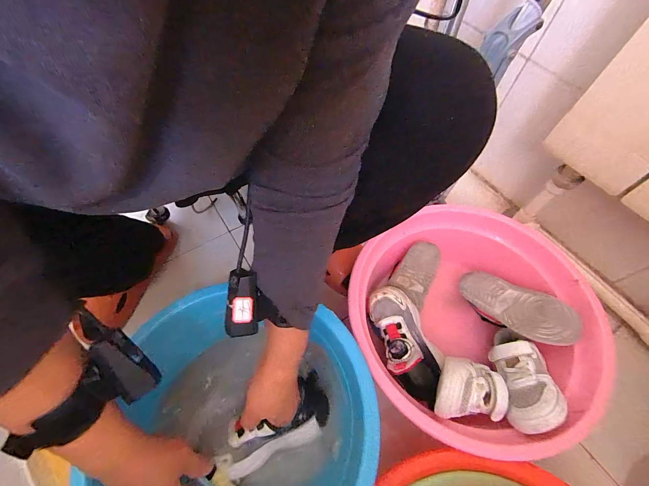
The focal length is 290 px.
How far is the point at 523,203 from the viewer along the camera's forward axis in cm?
60.1

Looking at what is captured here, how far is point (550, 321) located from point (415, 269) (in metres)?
0.21

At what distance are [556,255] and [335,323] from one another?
0.38 m

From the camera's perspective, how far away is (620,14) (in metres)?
0.38

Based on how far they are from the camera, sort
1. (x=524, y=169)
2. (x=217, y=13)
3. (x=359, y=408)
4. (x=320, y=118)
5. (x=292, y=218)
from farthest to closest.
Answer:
(x=524, y=169) → (x=359, y=408) → (x=292, y=218) → (x=320, y=118) → (x=217, y=13)

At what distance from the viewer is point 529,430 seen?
1.216ft

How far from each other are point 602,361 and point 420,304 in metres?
0.24

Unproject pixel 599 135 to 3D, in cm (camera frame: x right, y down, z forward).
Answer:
(39.4, -15.5, 42.1)

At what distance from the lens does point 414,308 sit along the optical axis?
1.600 feet

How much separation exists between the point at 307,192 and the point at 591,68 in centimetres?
47.3

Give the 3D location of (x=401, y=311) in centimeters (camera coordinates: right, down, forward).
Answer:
(12.2, 11.0, 47.0)

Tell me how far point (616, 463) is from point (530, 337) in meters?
0.22

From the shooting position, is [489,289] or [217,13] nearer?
[217,13]

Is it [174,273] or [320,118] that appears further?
[174,273]

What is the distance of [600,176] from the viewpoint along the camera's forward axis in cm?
44.4

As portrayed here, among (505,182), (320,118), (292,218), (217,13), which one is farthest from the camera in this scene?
(505,182)

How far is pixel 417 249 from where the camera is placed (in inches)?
21.12

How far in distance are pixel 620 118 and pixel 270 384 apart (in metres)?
0.57

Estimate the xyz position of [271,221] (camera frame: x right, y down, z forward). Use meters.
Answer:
(-0.051, -0.020, 0.283)

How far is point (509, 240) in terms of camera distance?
0.53 metres

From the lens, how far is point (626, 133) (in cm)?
39.3

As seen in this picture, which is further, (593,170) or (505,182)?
(505,182)

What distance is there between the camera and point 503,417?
0.40 m
